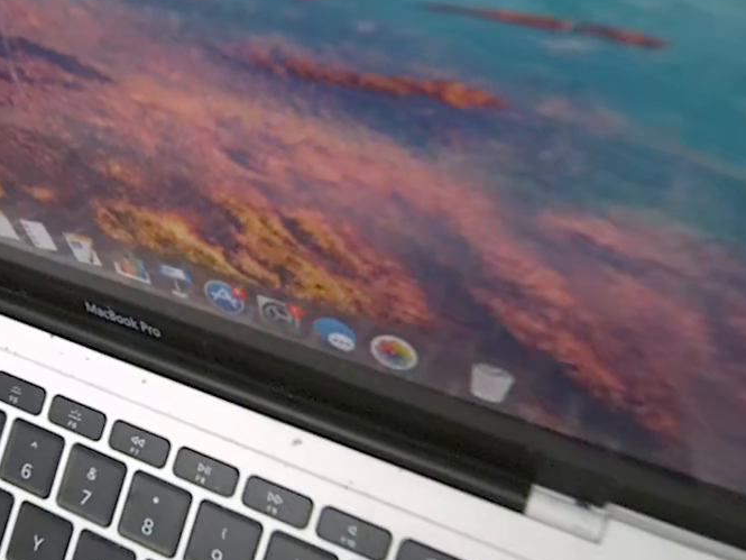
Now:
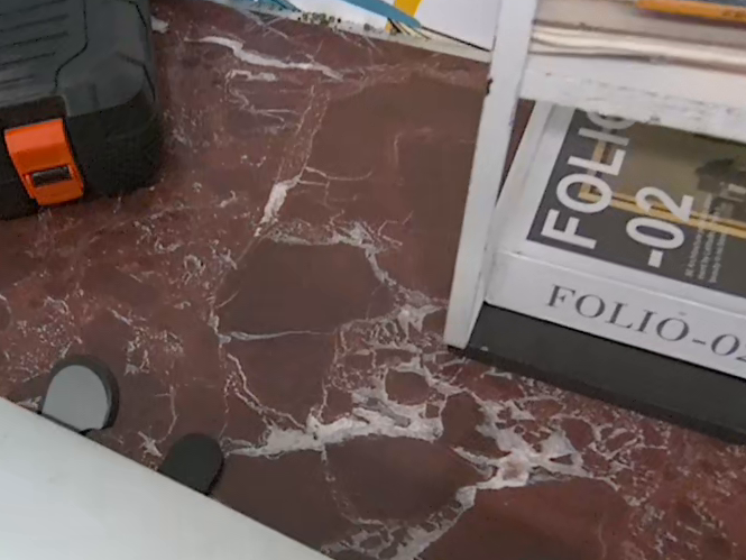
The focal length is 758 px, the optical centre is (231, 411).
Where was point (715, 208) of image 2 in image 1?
hidden
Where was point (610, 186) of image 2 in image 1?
hidden
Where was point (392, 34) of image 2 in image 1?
hidden
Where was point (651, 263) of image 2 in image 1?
hidden
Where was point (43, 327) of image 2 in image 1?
out of view
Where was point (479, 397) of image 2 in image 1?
hidden
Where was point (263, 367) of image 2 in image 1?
hidden
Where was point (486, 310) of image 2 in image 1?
hidden
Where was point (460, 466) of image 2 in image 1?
hidden
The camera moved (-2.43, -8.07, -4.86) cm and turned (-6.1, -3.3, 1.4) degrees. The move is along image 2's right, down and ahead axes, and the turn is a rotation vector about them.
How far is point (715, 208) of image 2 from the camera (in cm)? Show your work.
Match in image 1: hidden, so can't triangulate
Depth by eye ≈ 37.9 cm
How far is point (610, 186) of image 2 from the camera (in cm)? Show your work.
Match in image 1: hidden, so can't triangulate
Depth by eye ≈ 39.5 cm
